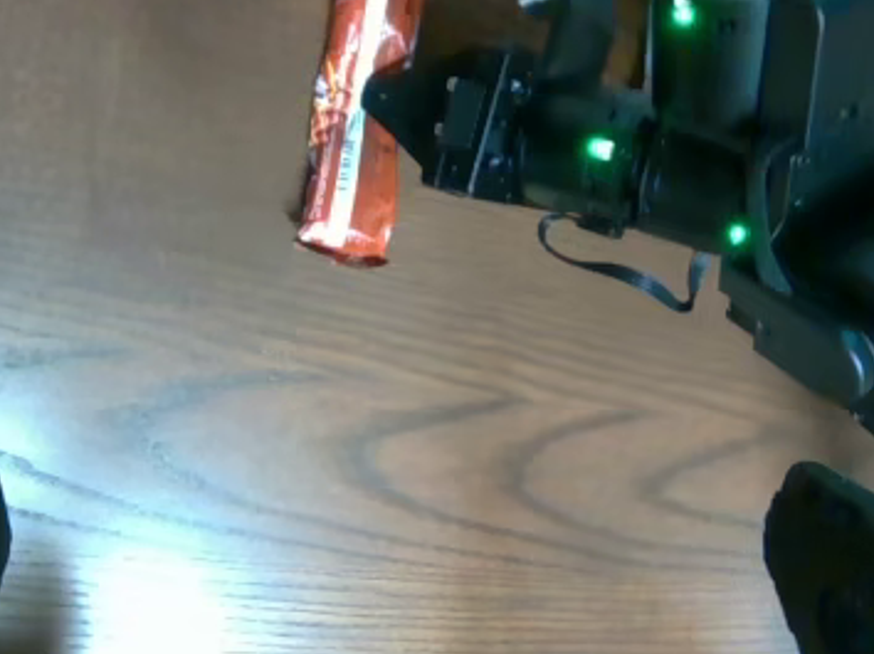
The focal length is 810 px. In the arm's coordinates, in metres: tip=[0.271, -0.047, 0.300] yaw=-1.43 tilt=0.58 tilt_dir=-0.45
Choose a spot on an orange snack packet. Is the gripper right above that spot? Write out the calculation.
Orange snack packet: pixel (351, 198)
Spot straight below the gripper: (158, 301)
Gap right in the image ≈ 0.091 m
Gap up in the image ≈ 0.052 m
Image right, in the arm's axes = (cos(yaw), sin(yaw)) = (cos(-1.43), sin(-1.43)) = (0.140, -0.990)
Image up, in the arm's axes = (-sin(yaw), cos(yaw)) = (0.990, 0.140)
Move = gap right × image right + gap up × image up = 0.091 × (0.140, -0.990) + 0.052 × (0.990, 0.140) = (0.064, -0.083) m
Target = tip + move = (0.271, -0.047) + (0.064, -0.083) = (0.335, -0.130) m
Length of the move = √(0.064² + (-0.083)²) = 0.105 m
Lined up (within 0.02 m)? 0.105 ≥ 0.02, so no
